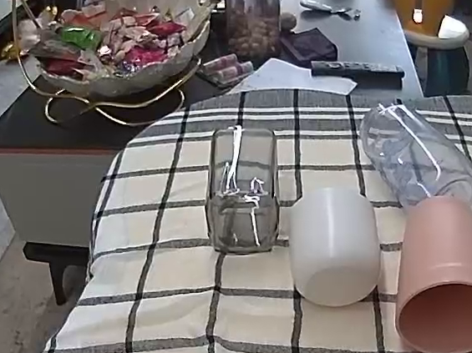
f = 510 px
1. If the gripper were directly over the white cup at pixel (335, 239) but should be over the pink cup at pixel (451, 311), which way should it shift to correct the error, left or right?
Right.
2. If something struck the white cup at pixel (335, 239) on its left as seen in the photo, would the white cup at pixel (335, 239) move toward the edge or the middle of the frame?
The edge.
3. To blur out the pink cup at pixel (451, 311) for privacy, which half of the image can stay sharp, left or right?
Left.
